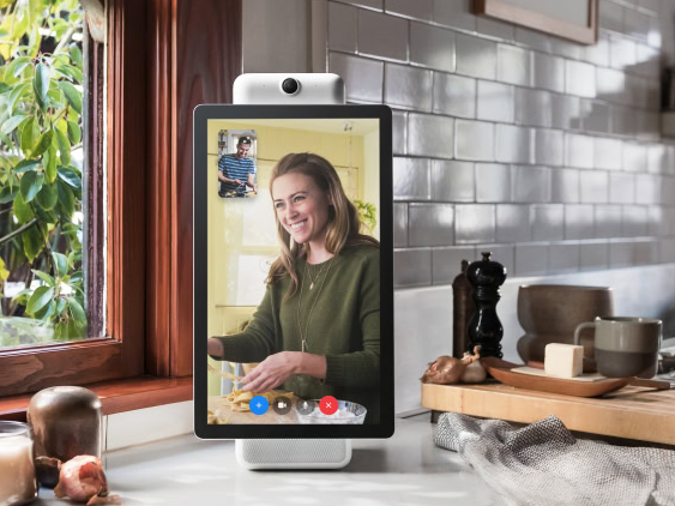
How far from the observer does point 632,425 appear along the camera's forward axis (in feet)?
4.74

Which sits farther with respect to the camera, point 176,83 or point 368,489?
point 176,83

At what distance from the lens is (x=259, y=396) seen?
1349 millimetres

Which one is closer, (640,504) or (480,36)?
(640,504)

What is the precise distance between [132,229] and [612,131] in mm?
1557

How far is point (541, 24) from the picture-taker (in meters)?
2.34

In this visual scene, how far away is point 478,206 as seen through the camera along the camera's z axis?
7.21 ft

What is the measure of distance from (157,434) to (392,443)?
0.36 m

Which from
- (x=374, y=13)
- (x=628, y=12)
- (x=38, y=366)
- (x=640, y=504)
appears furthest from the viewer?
(x=628, y=12)

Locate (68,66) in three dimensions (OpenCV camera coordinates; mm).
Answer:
(-409, -284, 1546)

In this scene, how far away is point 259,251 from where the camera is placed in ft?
4.48

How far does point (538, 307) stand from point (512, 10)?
686 mm

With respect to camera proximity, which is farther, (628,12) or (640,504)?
(628,12)

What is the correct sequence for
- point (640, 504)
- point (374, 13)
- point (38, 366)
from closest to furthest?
point (640, 504) < point (38, 366) < point (374, 13)

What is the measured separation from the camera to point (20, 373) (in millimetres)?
1433

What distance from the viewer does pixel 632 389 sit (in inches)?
63.3

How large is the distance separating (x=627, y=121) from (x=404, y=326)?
46.8 inches

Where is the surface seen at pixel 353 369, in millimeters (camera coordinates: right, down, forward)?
(20, 155, 1364)

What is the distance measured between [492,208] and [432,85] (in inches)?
13.4

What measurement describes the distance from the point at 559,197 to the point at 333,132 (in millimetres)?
1240

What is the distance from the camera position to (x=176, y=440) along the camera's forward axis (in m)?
1.55

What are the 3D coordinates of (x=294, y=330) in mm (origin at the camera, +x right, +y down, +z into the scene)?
(-57, 102, 1352)

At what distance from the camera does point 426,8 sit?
202cm
